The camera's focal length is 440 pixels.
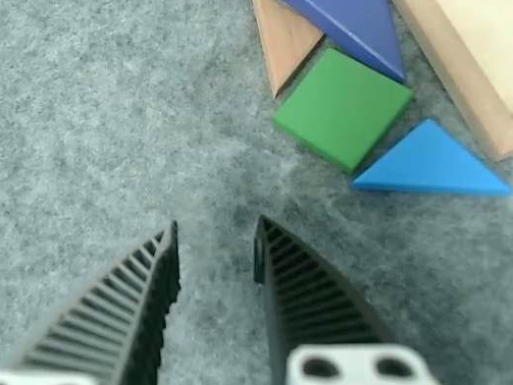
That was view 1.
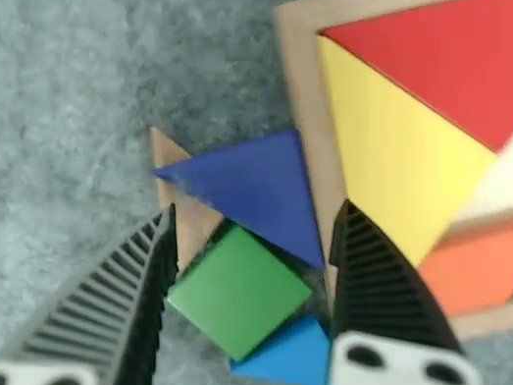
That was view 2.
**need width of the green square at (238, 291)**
3.5cm

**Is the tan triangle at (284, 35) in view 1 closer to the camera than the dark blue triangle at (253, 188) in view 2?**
no

